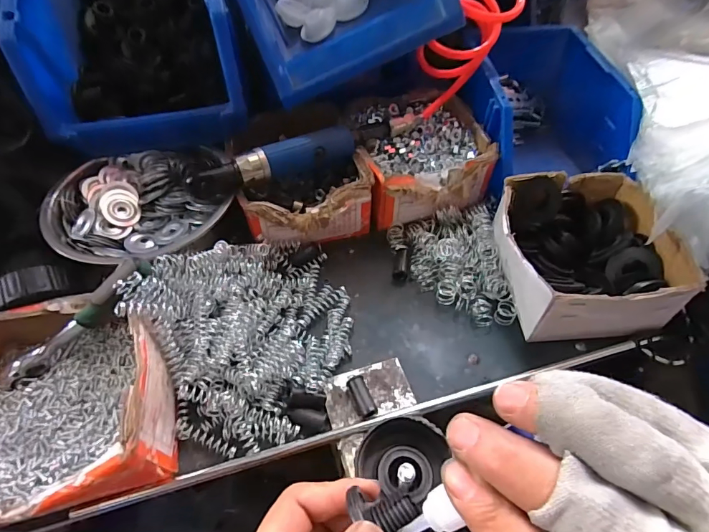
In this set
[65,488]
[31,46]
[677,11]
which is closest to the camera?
[65,488]

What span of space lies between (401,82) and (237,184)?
300 millimetres

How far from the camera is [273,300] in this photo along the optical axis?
1.309 feet

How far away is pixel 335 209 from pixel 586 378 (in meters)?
0.302

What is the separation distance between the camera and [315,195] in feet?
1.537

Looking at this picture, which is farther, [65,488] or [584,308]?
[584,308]

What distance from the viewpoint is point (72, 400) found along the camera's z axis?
0.326m

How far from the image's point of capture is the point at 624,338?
38.0 centimetres

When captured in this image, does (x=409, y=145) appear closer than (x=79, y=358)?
No

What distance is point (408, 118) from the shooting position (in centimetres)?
47.0

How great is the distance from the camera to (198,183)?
1.272ft

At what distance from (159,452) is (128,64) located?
42.5 centimetres

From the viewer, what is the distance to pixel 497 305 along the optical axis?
1.313 ft

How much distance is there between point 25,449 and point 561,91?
677mm

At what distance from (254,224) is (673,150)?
40.0 cm

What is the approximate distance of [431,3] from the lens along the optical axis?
397mm

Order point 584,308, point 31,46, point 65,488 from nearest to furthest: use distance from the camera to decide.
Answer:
point 65,488, point 584,308, point 31,46

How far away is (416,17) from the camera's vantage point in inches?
15.83

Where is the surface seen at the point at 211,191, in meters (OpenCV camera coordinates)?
(-0.140, -0.074, 0.401)

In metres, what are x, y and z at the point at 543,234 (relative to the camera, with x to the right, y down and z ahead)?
(0.192, -0.032, 0.425)

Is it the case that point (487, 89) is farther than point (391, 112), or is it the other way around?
point (391, 112)

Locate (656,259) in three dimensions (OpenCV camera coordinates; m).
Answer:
(0.279, -0.006, 0.390)

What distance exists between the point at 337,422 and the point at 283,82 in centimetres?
33.1
